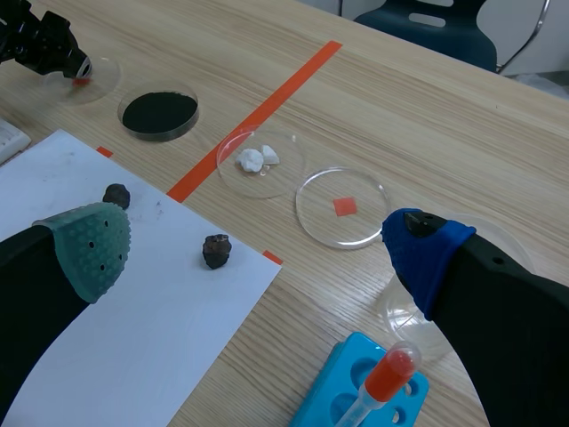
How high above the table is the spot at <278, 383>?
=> 0.0 cm
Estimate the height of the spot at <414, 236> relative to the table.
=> 19.5 cm
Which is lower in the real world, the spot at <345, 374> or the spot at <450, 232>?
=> the spot at <345, 374>
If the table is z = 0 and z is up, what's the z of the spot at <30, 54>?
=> 5.8 cm
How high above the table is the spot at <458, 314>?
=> 19.6 cm
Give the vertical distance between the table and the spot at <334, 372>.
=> 3.1 cm
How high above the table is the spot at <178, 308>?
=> 0.0 cm
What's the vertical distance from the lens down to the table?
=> 28.5 cm
